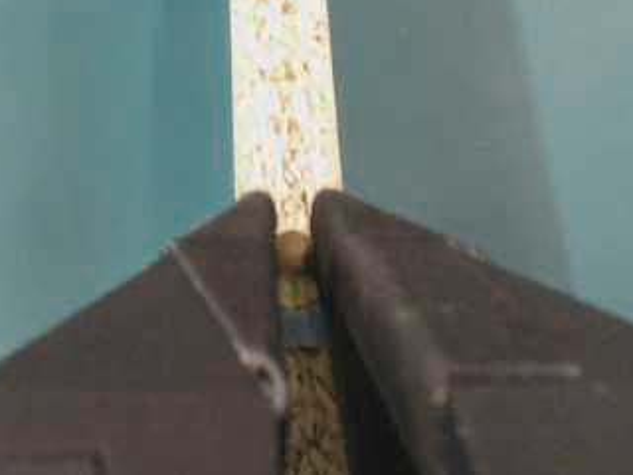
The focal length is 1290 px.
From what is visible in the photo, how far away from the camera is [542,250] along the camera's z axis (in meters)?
0.222

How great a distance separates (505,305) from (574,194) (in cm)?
12.8

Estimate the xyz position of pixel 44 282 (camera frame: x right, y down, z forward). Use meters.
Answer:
(-0.047, 0.008, 0.222)

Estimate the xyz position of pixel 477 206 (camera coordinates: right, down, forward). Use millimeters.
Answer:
(28, -5, 227)

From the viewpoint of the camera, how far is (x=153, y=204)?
0.751 ft

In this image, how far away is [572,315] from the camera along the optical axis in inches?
3.94

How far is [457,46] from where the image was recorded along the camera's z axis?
243mm

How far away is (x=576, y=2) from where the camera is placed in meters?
0.247

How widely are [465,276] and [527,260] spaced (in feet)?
0.372

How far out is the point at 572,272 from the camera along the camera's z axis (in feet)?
0.723

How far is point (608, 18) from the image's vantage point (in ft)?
0.803

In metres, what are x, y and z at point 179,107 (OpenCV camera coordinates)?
(-0.026, -0.024, 0.239)

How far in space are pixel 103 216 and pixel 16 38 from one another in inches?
1.79

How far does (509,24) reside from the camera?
24.5 centimetres

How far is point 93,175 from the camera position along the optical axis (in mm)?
232

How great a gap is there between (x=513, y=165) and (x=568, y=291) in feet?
0.084
